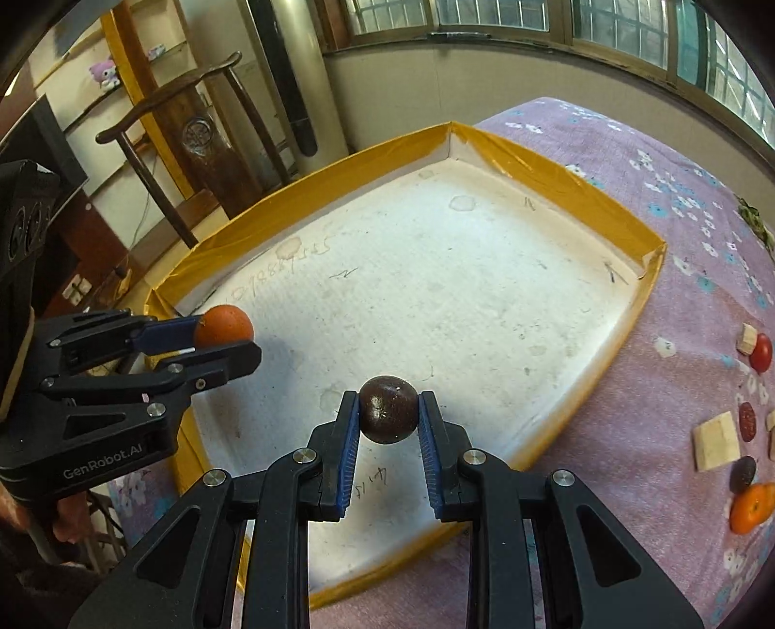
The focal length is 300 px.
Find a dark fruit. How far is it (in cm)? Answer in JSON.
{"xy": [388, 400], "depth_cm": 11.0}
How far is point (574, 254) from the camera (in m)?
0.183
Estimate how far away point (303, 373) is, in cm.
16.4
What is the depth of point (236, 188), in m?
0.700
